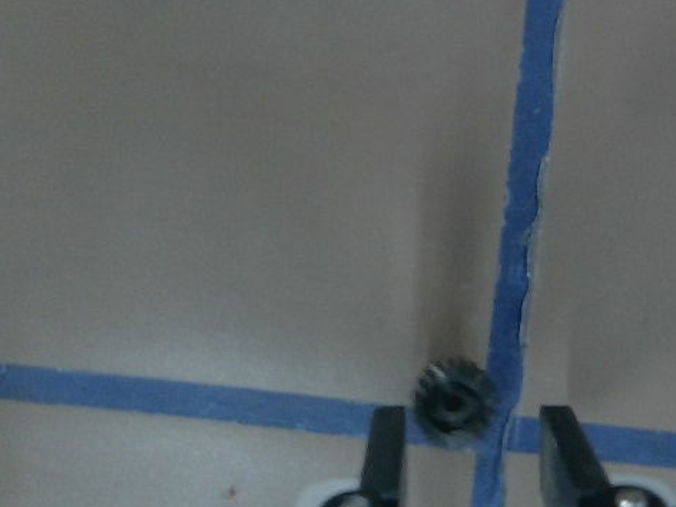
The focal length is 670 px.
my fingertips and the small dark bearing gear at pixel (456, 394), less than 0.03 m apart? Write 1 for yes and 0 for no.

1

